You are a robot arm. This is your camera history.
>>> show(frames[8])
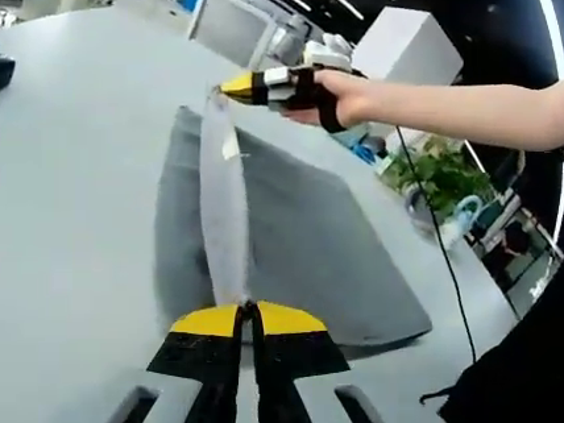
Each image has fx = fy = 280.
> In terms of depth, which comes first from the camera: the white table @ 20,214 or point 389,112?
the white table @ 20,214
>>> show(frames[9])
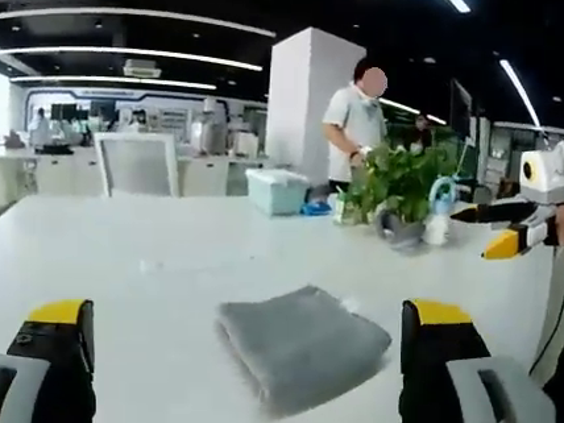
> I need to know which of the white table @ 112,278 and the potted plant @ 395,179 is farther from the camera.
the potted plant
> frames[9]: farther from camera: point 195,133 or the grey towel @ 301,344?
point 195,133
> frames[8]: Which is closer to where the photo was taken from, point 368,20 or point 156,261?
point 156,261
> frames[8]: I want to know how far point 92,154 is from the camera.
0.198 meters
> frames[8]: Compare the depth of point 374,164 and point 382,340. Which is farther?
point 374,164
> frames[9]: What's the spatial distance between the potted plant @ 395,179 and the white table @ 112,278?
0.779 meters
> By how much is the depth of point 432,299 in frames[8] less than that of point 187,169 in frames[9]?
2.196 meters
